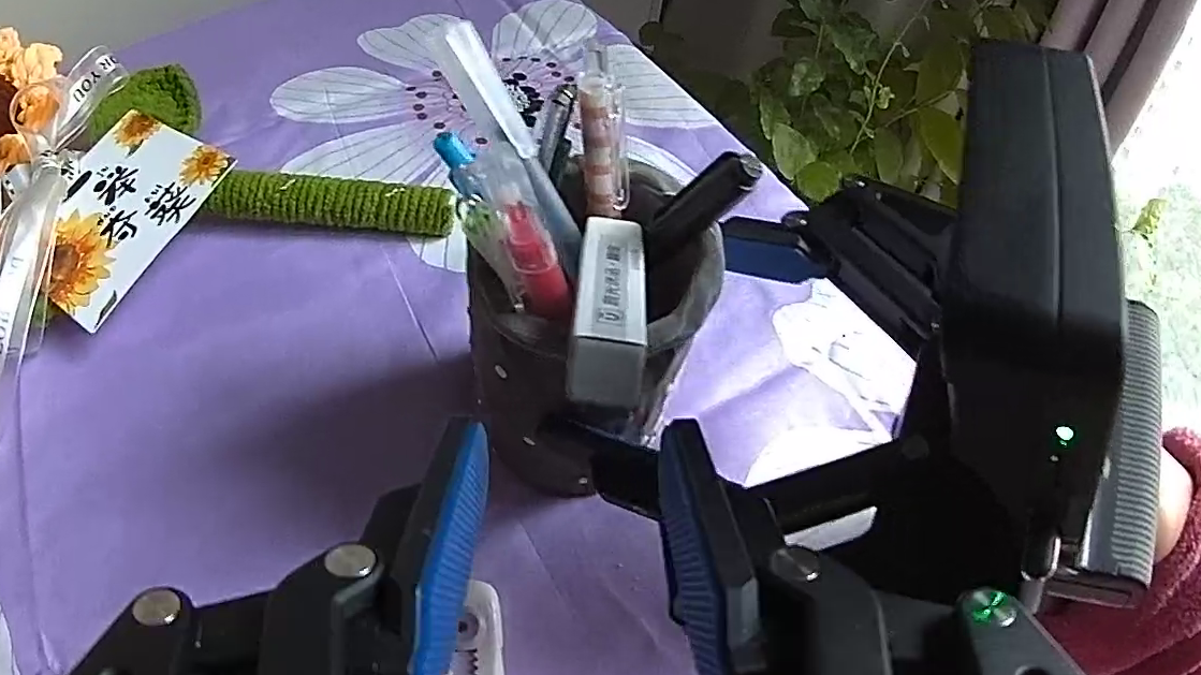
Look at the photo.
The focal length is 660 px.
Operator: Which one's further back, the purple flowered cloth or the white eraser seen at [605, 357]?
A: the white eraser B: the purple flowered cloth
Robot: B
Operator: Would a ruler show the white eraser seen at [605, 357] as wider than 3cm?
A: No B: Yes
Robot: A
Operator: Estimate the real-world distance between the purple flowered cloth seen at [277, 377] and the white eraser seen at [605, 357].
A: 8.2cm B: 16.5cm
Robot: B
